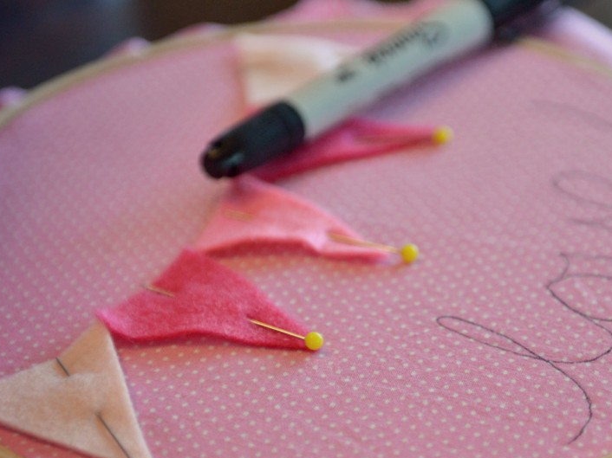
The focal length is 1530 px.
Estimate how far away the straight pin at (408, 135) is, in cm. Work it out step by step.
Endpoints: (354, 132), (452, 136)
Real size ≈ 2.6 cm
Size in the image = √((452 - 354)² + (136 - 132)²) = 98 px
Depth = focal length × real size / size in the image = 1530 × 2.6 / 98 = 40.6 cm
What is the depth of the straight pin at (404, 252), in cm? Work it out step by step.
Endpoints: (329, 238), (419, 253)
Real size ≈ 2.1 cm
Size in the image = √((419 - 329)² + (253 - 238)²) = 91 px
Depth = focal length × real size / size in the image = 1530 × 2.1 / 91 = 35.3 cm
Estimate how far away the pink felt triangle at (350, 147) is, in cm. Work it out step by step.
Endpoints: (251, 174), (450, 129)
Real size ≈ 5.3 cm
Size in the image = √((450 - 251)² + (174 - 129)²) = 204 px
Depth = focal length × real size / size in the image = 1530 × 5.3 / 204 = 39.8 cm
